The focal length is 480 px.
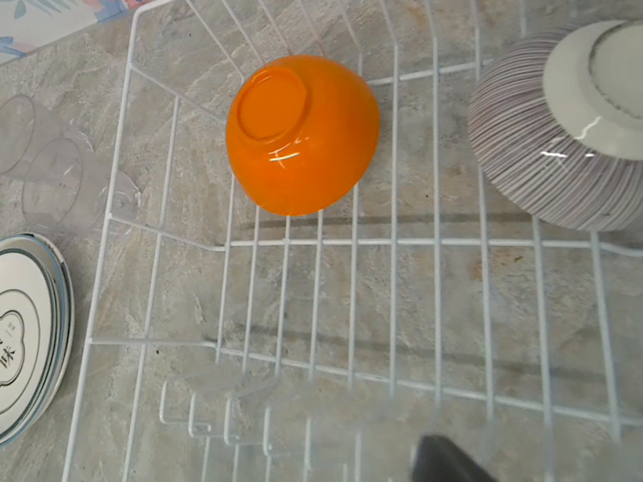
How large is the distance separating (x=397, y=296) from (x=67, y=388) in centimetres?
32.9

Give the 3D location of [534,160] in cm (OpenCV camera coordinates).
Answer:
(10.2, -4.0, 28.0)

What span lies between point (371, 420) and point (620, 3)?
11.45 inches

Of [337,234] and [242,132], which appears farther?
[337,234]

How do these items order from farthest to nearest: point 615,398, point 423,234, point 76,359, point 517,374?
point 76,359
point 423,234
point 517,374
point 615,398

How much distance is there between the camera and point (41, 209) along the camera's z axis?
0.489 m

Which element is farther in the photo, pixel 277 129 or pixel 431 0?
pixel 431 0

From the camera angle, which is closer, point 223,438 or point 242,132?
point 242,132

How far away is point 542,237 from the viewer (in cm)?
33.7

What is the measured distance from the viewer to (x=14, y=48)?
0.603 meters

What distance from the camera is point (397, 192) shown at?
1.215ft

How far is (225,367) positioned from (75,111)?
352 mm

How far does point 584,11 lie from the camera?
35.3cm

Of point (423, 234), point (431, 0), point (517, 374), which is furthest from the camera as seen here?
point (431, 0)

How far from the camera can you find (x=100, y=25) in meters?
0.558

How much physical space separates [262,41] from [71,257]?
294mm

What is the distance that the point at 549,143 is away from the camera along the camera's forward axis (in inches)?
10.77

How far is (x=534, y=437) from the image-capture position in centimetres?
32.1

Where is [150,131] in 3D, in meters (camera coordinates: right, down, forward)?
(-0.180, -0.108, 0.472)

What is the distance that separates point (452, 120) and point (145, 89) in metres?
0.310

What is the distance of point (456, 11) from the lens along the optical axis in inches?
15.04

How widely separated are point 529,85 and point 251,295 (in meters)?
0.229

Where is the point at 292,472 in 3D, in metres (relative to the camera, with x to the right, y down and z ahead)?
(-0.026, 0.151, 0.359)
